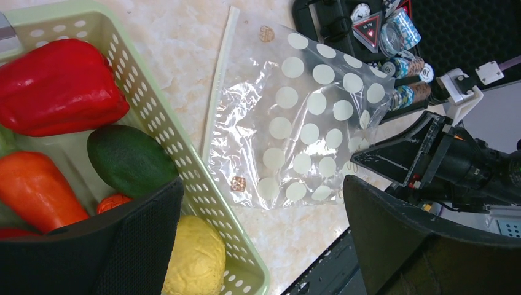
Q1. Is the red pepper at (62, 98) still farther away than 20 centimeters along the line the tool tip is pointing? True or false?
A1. false

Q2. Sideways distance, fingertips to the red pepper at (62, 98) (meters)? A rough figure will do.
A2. 0.15 meters left to line up with the red pepper at (62, 98).

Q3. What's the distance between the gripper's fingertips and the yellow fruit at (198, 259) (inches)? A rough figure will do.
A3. 5 inches from the fingertips.

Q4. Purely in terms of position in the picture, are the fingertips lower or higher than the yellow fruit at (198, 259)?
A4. The fingertips are higher in the picture.

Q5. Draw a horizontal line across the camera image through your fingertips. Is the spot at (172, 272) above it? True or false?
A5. False.

